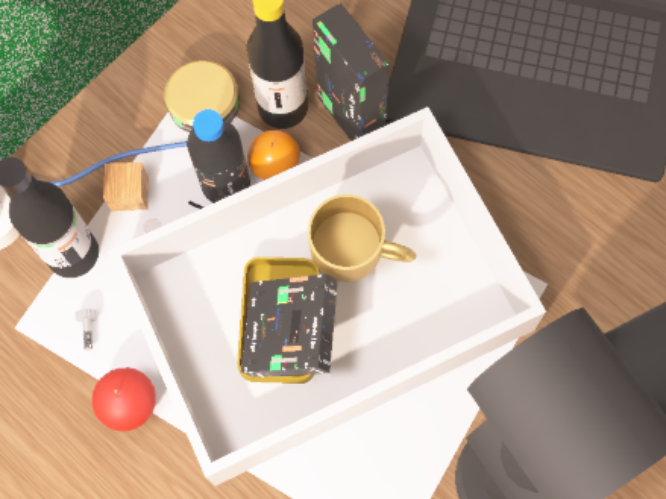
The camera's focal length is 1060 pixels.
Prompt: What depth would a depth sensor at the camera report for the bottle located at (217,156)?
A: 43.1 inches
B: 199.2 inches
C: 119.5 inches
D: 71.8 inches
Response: A

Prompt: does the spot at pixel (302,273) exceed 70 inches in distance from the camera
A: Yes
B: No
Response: B

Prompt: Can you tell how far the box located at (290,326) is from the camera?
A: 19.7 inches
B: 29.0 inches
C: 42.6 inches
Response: C

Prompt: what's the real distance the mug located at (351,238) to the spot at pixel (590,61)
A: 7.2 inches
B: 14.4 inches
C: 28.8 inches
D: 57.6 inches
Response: B

